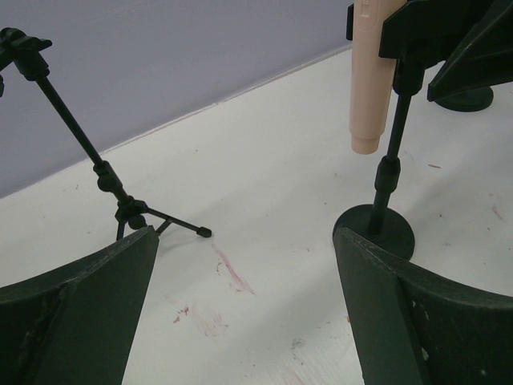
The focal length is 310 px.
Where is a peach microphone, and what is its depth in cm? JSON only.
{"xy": [371, 71], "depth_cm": 23.1}
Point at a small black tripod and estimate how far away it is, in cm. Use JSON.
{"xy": [20, 48], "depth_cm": 25.1}
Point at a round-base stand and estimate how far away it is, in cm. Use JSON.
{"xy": [396, 238], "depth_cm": 43.0}
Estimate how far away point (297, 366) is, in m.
0.35
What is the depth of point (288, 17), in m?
0.73
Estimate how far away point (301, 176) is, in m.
0.55
